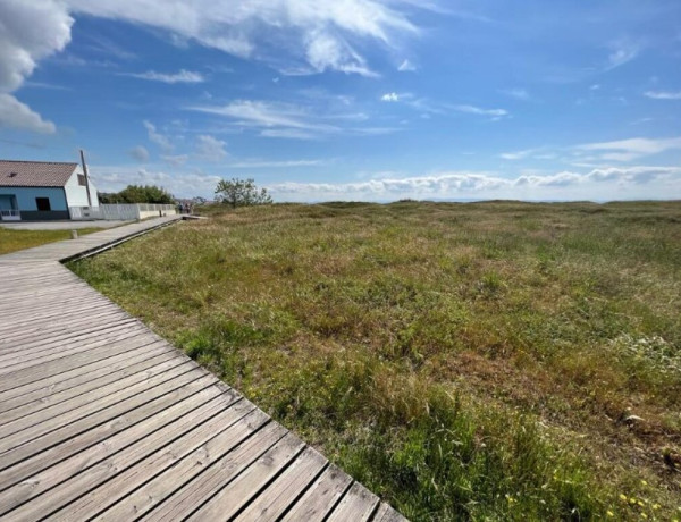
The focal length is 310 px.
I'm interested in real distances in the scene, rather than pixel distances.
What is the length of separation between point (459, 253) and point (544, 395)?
731 centimetres

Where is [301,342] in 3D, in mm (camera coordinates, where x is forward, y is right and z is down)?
(5195, -652, 1352)

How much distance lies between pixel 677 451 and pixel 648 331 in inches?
130

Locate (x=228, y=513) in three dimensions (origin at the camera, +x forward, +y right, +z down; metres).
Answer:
(2.01, -0.72, 1.63)

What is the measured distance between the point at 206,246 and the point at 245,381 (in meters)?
10.4

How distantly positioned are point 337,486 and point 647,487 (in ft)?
8.97

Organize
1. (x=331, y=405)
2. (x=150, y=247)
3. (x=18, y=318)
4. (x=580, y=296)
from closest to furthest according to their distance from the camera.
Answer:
(x=331, y=405) < (x=18, y=318) < (x=580, y=296) < (x=150, y=247)

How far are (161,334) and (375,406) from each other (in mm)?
3900

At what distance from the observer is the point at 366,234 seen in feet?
51.2

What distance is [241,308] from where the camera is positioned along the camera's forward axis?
6297 millimetres

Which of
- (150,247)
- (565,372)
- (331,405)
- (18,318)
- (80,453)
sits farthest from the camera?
(150,247)

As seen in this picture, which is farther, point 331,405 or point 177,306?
point 177,306

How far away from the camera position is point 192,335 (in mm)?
5125

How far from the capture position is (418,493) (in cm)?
247

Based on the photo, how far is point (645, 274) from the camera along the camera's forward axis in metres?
8.93

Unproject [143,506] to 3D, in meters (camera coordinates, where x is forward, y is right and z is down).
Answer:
(2.03, -1.28, 1.60)

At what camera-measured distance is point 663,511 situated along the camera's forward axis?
97.9 inches

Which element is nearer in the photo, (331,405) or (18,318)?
(331,405)

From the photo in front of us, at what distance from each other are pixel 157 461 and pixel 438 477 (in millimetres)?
2248

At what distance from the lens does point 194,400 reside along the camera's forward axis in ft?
10.5

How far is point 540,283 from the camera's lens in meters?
8.01

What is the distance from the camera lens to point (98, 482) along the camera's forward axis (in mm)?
2186

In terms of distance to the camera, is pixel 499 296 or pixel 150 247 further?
pixel 150 247
